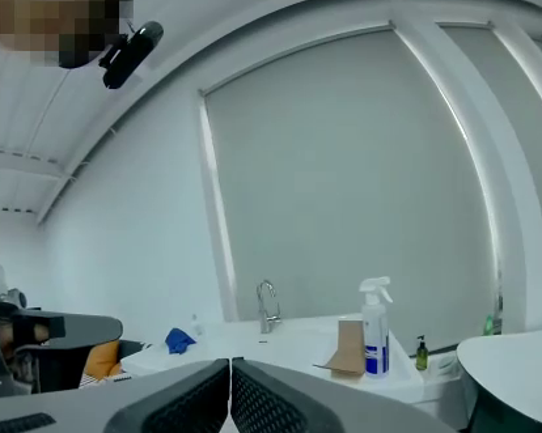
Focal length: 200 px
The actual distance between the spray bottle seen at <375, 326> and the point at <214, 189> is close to 118 centimeters.
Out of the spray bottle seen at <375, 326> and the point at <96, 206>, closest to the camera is the spray bottle seen at <375, 326>.
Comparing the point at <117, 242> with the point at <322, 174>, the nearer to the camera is the point at <322, 174>.
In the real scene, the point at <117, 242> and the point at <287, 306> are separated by 147 centimeters, point to point.
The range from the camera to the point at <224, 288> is 106 centimeters.
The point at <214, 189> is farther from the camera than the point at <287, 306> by 26 centimeters.
